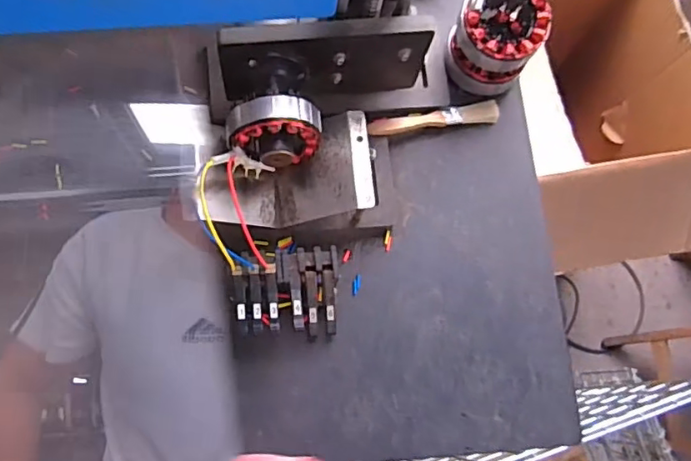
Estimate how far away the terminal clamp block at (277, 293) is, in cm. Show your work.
Edge pixels: (230, 293), (338, 293)
Actual span ~ 10.7 cm
Apparent span = 338 - 230 = 108 px
Focal length ~ 560 px
Depth = focal length * actual span / apparent span = 560 * 10.7 / 108 = 55.5 cm
